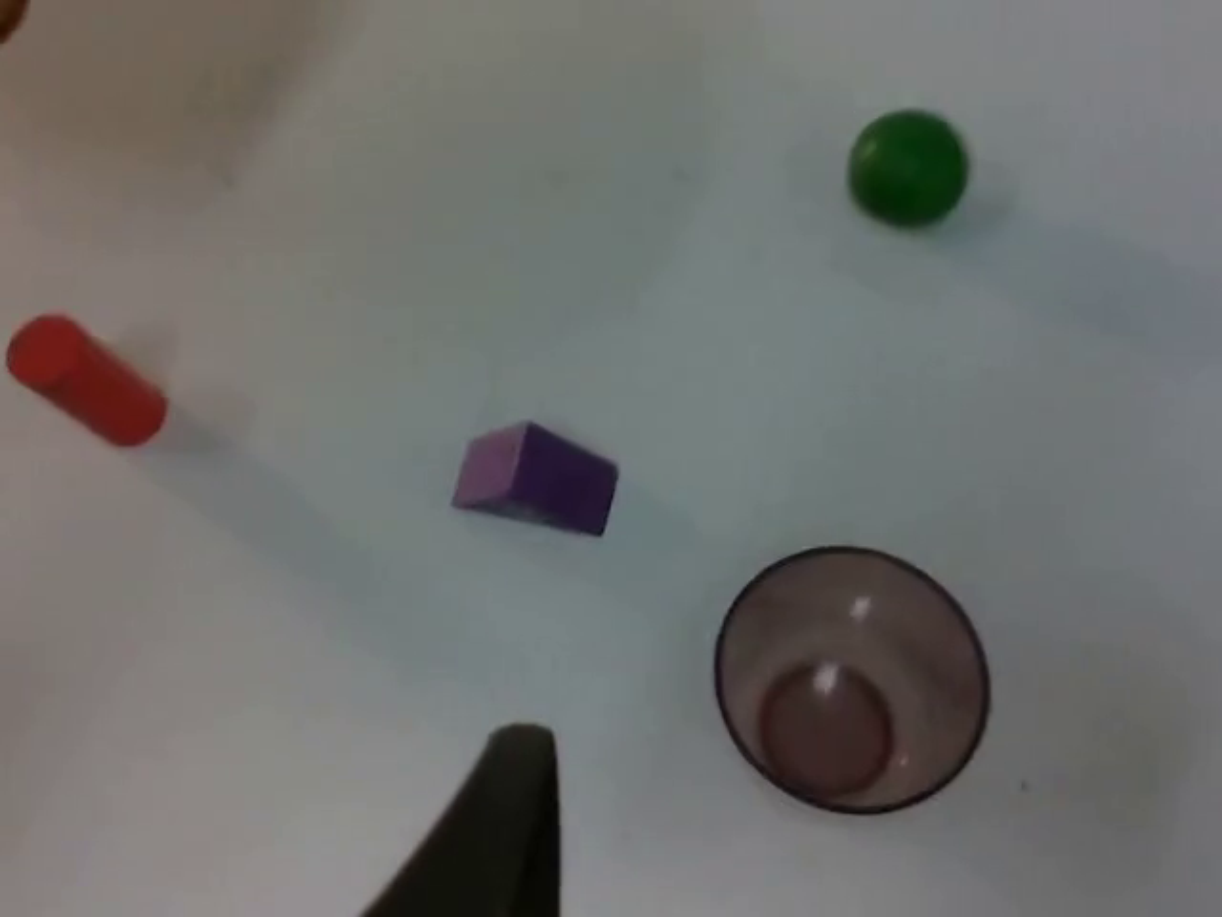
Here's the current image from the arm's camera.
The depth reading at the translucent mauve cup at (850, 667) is fifteen inches.
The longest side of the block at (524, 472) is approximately two inches.
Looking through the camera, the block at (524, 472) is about sixteen inches away.
